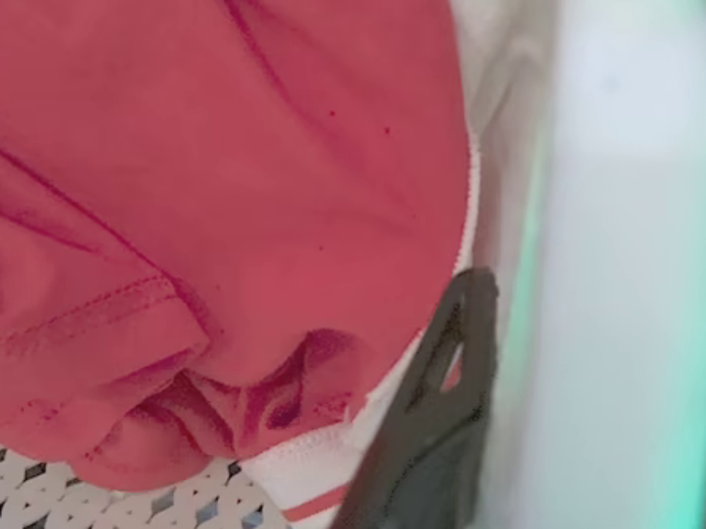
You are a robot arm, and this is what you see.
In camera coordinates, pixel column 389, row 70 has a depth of 17 centimeters.
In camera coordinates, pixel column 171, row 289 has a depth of 19 centimeters.
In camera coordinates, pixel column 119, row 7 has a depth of 17 centimeters.
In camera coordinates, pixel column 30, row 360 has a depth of 19 centimeters.
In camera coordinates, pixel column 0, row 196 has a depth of 19 centimeters.
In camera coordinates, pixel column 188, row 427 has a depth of 22 centimeters.
